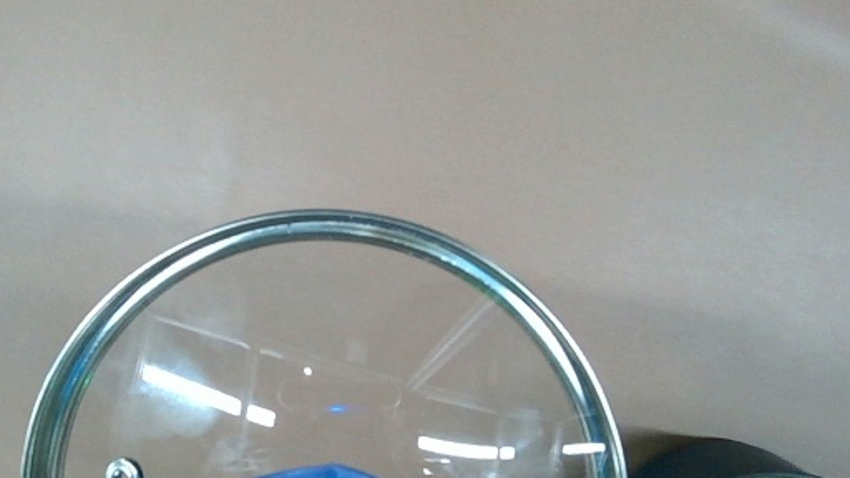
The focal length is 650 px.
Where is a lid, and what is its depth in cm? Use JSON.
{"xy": [289, 341], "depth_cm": 43.0}
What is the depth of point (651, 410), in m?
0.44
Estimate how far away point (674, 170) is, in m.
0.43
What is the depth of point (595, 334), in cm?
44.2
